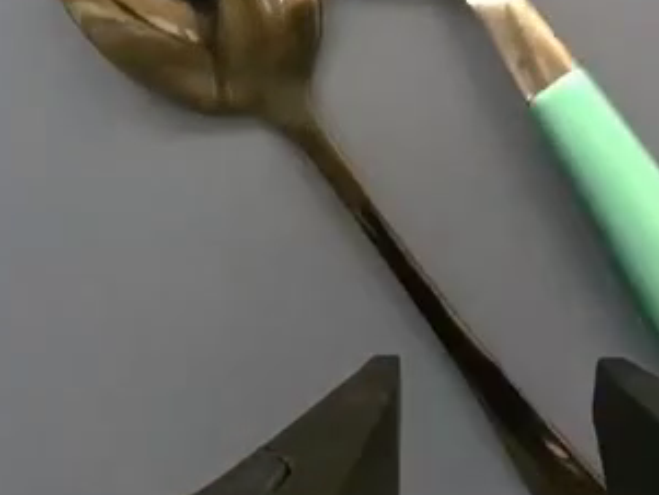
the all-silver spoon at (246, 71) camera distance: 12.5 centimeters
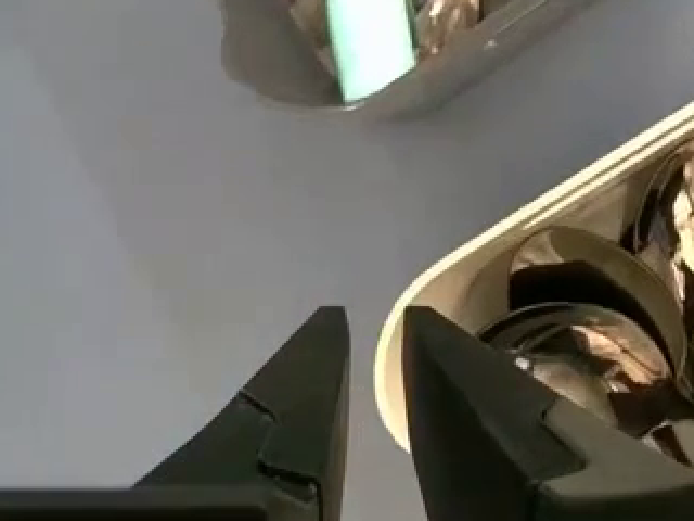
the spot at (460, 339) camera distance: 9.4 centimeters
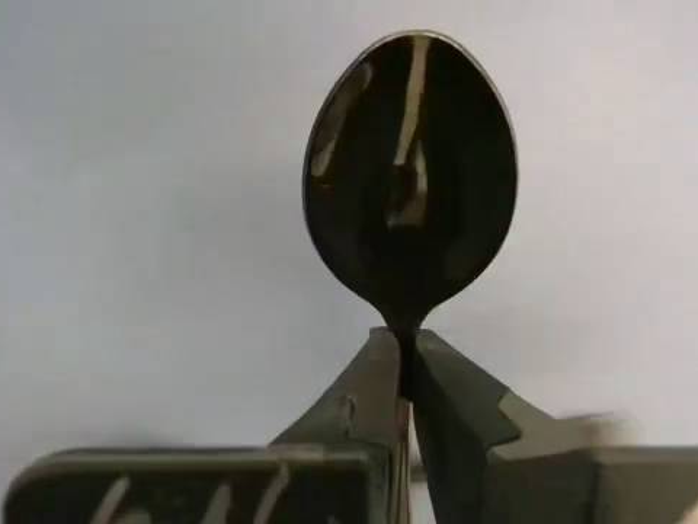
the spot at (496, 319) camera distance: 13.4 centimeters
